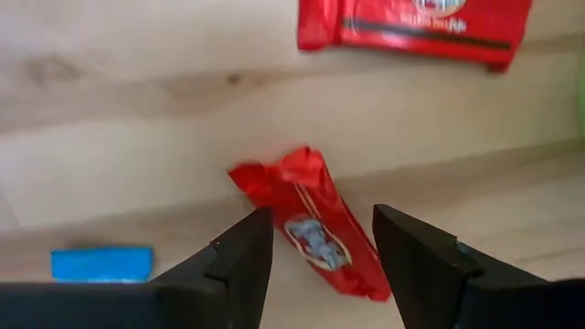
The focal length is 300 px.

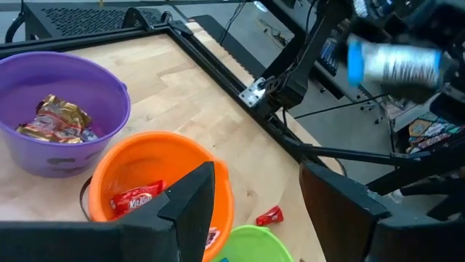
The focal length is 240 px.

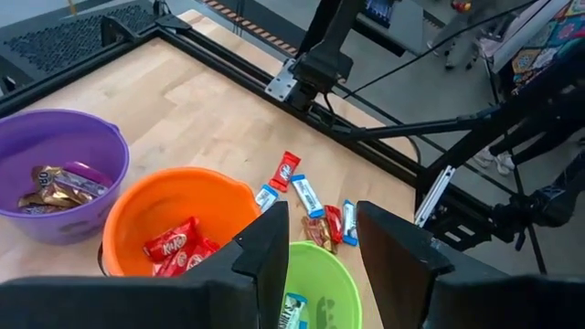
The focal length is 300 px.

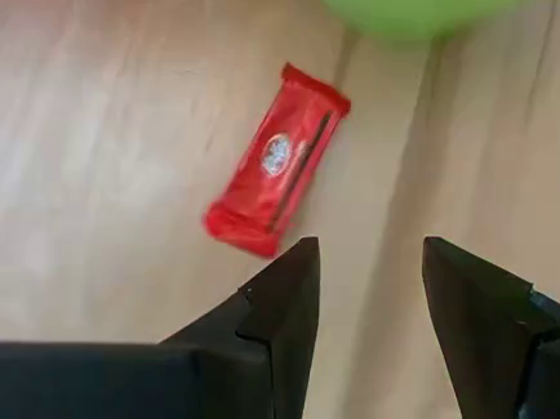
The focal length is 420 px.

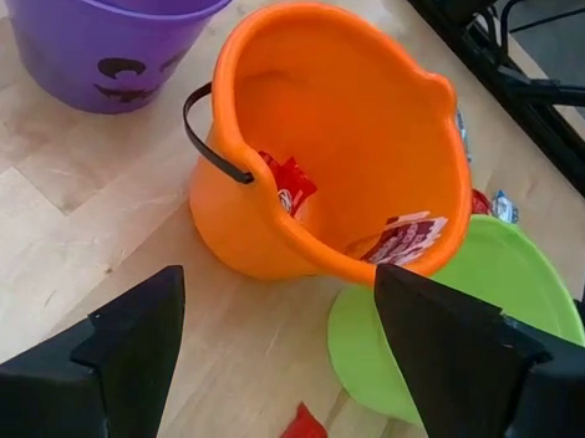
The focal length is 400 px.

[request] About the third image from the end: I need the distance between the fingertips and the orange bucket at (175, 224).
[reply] Approximately 36.1cm.
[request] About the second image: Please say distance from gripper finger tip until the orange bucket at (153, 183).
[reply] It measures 30.0cm.
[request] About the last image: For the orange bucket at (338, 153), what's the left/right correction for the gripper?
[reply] It's 6.5cm right.
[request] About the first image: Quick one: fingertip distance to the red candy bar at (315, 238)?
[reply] 1.9cm in a straight line.
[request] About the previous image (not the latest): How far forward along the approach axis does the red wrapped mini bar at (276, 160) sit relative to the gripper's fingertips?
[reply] 10.1cm ahead.
